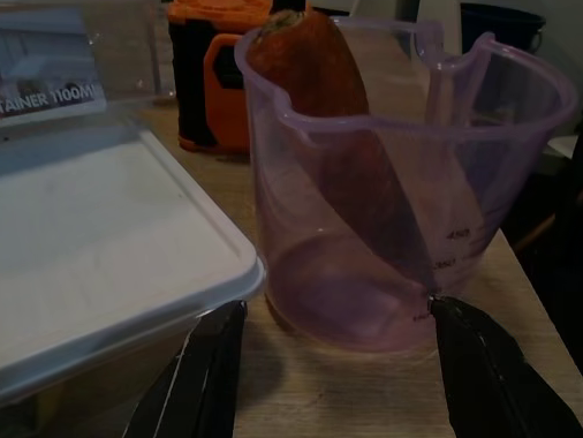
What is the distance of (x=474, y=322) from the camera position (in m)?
0.090

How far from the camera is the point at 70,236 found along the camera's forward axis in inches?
6.60

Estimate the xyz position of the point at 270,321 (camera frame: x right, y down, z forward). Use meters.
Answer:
(-0.010, 0.047, 0.213)

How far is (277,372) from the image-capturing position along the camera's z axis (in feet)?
0.622

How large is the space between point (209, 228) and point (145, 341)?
5.0cm

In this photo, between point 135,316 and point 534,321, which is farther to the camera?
point 534,321

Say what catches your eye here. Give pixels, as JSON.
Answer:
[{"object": "carrot", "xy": [327, 111]}]

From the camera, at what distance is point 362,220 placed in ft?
0.492

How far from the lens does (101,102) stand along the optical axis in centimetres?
22.1

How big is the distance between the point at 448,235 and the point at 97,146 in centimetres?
16.1

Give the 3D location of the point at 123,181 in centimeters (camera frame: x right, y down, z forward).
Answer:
(-7.1, -1.6, 19.8)

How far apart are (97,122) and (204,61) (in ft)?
0.263

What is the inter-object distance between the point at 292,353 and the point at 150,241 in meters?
0.077

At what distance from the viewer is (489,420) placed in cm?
7.6

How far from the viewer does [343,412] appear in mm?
176

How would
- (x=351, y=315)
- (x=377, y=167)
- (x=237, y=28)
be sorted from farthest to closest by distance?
(x=237, y=28)
(x=351, y=315)
(x=377, y=167)

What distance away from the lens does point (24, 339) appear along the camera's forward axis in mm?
128

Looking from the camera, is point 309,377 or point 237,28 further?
point 237,28
